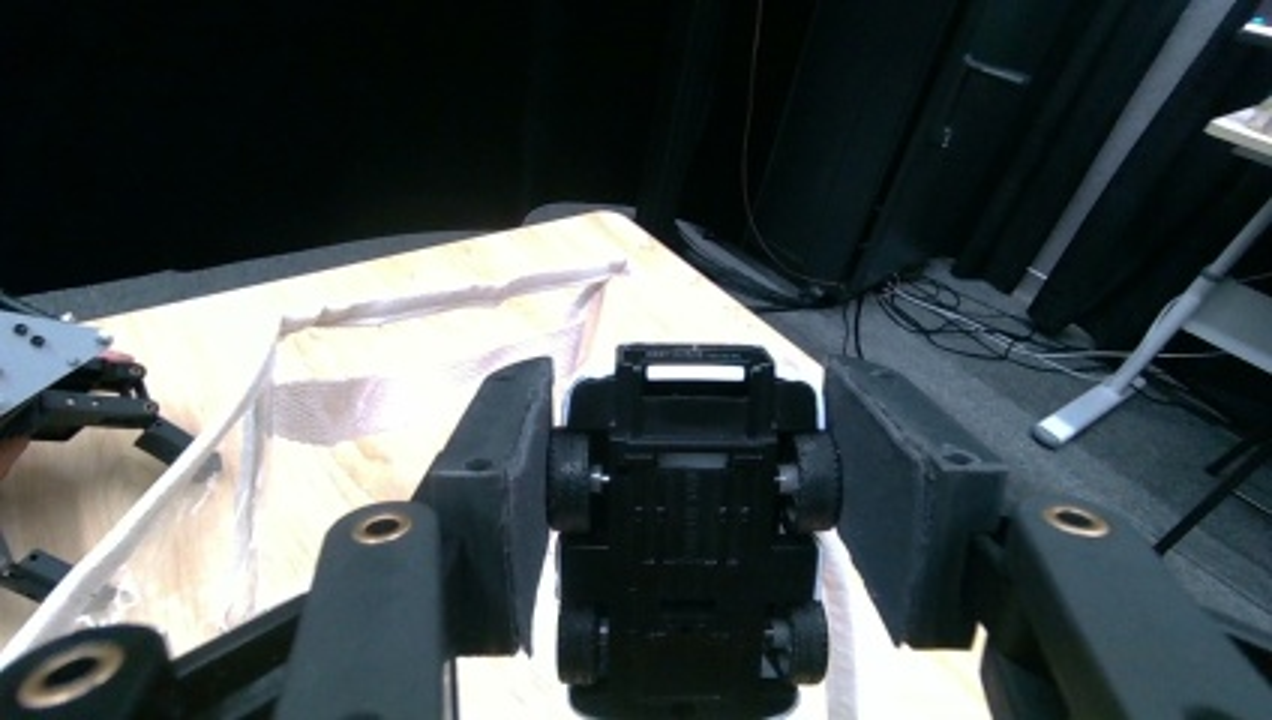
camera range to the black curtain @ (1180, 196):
1567mm
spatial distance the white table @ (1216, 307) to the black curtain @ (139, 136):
2148mm
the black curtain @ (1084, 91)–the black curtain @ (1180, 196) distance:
358mm
